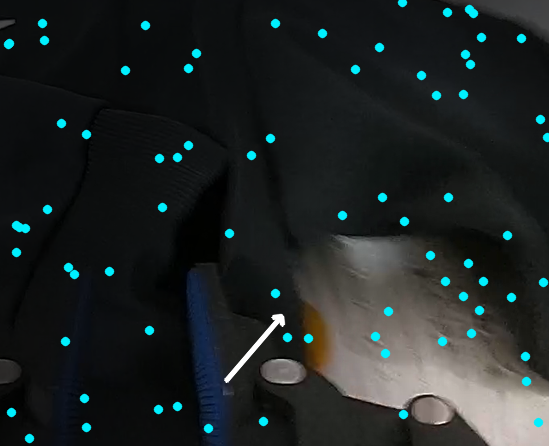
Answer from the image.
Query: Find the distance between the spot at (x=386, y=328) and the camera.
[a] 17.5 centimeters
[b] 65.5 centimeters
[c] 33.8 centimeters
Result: [a] 17.5 centimeters
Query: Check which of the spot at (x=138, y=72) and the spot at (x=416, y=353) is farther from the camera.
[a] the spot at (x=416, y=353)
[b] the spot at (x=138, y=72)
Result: [b] the spot at (x=138, y=72)
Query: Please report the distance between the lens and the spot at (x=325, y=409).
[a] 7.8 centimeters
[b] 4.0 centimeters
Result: [a] 7.8 centimeters
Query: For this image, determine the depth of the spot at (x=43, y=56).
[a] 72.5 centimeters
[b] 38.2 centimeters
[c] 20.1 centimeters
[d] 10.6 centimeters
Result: [c] 20.1 centimeters
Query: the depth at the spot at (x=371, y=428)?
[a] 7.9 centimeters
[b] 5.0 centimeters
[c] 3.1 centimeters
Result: [a] 7.9 centimeters
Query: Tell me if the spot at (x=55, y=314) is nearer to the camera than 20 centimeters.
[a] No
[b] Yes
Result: [b] Yes
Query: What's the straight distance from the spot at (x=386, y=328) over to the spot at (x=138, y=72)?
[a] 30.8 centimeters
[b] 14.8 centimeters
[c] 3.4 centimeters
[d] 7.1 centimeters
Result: [b] 14.8 centimeters
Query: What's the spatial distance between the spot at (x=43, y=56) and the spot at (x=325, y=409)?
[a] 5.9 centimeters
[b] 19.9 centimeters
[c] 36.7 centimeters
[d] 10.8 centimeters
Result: [b] 19.9 centimeters
